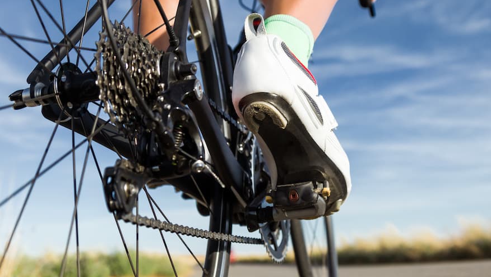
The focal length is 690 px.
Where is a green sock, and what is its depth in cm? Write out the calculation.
Position in the image: (291, 35)
Edge pixels: (271, 16), (311, 53)
Apparent size = sqrt((311 - 271)**2 + (53 - 16)**2) = 54 px
Actual size ~ 6.6 cm
Distance = focal length * actual size / apparent size = 690 * 6.6 / 54 = 84.3 cm
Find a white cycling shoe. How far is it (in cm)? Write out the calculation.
Position in the image: (288, 116)
Edge pixels: (245, 21), (337, 210)
Apparent size = sqrt((337 - 245)**2 + (210 - 21)**2) = 210 px
Actual size ~ 24.0 cm
Distance = focal length * actual size / apparent size = 690 * 24.0 / 210 = 78.9 cm
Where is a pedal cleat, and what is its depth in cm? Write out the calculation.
Position in the image: (300, 200)
Edge pixels: (273, 199), (324, 200)
Apparent size = sqrt((324 - 273)**2 + (200 - 199)**2) = 51 px
Actual size ~ 6.2 cm
Distance = focal length * actual size / apparent size = 690 * 6.2 / 51 = 83.9 cm
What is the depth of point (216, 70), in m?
0.97
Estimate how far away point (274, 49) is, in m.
0.77
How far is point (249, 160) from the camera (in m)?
0.96
